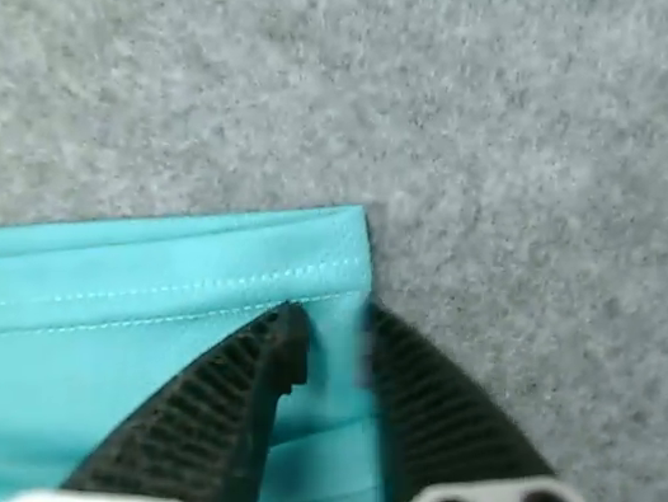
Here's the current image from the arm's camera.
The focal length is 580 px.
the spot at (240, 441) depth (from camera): 3.6 inches
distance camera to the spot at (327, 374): 4.9 inches
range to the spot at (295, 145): 4.8 inches
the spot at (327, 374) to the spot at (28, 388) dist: 2.5 inches
